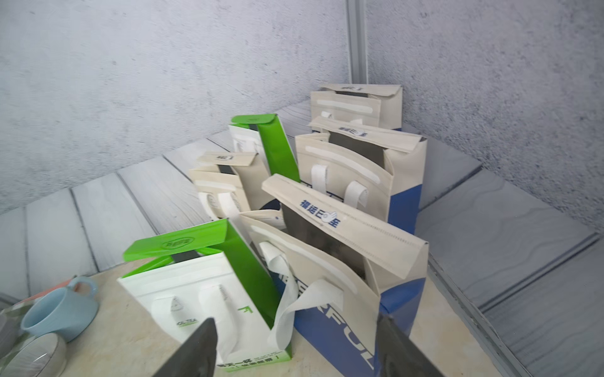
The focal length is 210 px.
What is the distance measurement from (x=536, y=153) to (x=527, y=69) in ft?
0.288

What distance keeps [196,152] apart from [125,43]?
0.230 m

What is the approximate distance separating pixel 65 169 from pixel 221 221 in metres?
0.546

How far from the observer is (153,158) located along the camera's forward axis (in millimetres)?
534

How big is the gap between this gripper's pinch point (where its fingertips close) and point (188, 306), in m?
0.187

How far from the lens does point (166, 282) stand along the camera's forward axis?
0.215m

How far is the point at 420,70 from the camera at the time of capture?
366 millimetres

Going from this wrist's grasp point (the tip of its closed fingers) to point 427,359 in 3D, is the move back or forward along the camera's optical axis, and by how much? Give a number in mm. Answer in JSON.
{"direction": "back", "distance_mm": 28}

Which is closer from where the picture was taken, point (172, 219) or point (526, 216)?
point (526, 216)

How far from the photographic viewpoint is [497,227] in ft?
1.016

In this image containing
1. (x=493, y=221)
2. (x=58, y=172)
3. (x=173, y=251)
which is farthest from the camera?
(x=58, y=172)

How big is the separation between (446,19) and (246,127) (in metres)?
0.363

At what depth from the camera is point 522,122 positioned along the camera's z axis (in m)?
0.250

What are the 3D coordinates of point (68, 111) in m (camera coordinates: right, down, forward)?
(-0.490, -0.178, 0.450)

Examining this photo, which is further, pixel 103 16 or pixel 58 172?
pixel 58 172

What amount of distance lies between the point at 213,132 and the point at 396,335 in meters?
0.559

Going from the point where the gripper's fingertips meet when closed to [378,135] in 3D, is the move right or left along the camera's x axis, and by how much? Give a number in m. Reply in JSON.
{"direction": "right", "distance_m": 0.108}

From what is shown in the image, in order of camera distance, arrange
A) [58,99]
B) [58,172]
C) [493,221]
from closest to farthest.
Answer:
[493,221] < [58,99] < [58,172]

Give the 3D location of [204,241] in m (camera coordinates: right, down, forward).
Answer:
(-0.097, 0.039, 0.217)

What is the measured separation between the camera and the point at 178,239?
0.226 metres

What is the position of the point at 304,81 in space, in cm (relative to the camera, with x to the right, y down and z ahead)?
(1.6, -26.8, 51.1)

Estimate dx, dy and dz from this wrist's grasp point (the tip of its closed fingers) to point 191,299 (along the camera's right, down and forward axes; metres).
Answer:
(-0.114, 0.047, 0.128)

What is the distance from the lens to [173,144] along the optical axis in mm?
532

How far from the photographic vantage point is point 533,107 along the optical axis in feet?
0.765

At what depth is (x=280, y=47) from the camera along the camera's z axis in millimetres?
472

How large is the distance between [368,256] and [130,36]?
57.1 cm

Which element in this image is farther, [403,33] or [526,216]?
[403,33]
